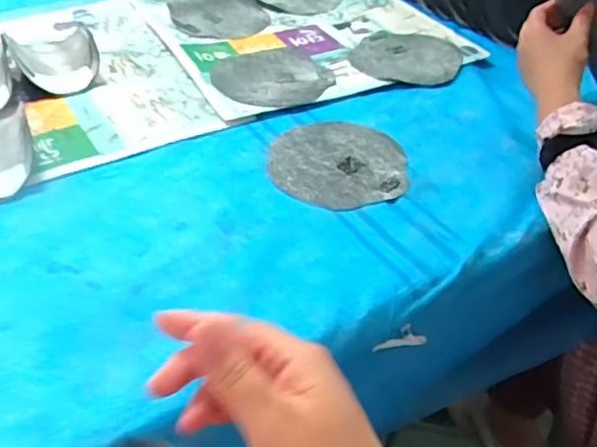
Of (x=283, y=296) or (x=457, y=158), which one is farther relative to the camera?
(x=457, y=158)

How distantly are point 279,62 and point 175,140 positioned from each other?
20.6 centimetres

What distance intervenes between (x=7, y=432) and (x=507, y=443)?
0.810m

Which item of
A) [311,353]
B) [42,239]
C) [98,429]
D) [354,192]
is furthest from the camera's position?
[354,192]

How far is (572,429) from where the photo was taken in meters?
0.725

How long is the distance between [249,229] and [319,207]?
7.3 cm

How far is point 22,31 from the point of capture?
82.6 centimetres

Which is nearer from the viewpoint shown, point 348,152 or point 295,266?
point 295,266

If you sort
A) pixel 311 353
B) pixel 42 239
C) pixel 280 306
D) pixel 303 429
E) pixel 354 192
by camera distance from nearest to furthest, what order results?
pixel 303 429 → pixel 311 353 → pixel 280 306 → pixel 42 239 → pixel 354 192

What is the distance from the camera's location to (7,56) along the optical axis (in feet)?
2.336

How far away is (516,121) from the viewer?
68.7cm

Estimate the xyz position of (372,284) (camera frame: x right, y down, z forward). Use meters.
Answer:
(0.063, 0.051, 0.509)

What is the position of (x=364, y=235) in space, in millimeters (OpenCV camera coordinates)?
(61, 11, 551)

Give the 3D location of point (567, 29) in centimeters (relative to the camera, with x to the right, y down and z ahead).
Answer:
(28.7, -20.7, 64.1)

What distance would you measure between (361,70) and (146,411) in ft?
1.725

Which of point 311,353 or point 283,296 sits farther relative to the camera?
point 283,296

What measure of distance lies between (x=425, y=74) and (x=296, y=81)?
0.535ft

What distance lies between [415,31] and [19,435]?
710 millimetres

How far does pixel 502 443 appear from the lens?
0.986m

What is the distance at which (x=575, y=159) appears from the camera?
555 millimetres

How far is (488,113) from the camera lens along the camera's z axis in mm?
706

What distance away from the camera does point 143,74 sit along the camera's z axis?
763 mm

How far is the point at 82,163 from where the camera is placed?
2.030 ft
